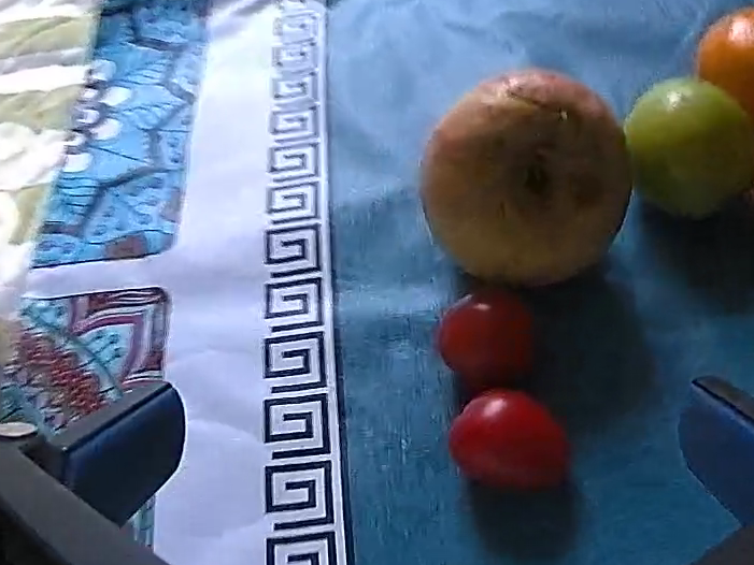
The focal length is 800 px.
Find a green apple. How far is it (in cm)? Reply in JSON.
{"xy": [688, 133], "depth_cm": 27.9}
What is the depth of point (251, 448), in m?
0.253
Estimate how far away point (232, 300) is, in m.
0.295
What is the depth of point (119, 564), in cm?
6.9
